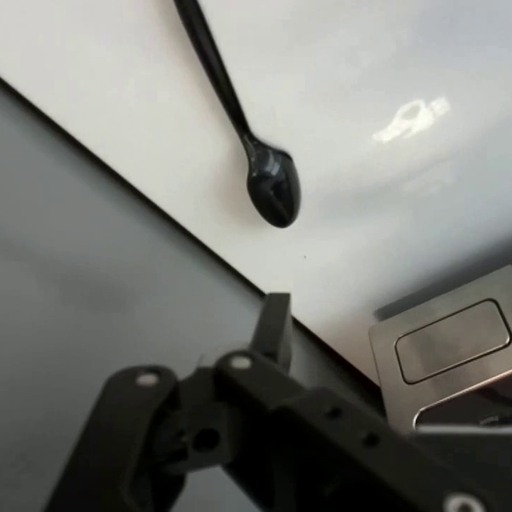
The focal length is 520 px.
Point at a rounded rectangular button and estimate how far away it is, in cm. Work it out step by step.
Position in the image: (455, 340)
Edges: (399, 363), (503, 319)
Size in the image = sqrt((503 - 399)^2 + (363 - 319)^2) = 113 px
Real size: about 6.5 cm
Distance = focal length * real size / size in the image = 520 * 6.5 / 113 = 29.9 cm
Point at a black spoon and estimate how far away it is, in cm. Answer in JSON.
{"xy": [274, 180], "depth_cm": 25.2}
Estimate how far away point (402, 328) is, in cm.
32.3
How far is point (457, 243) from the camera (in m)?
0.320
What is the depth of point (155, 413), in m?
0.097
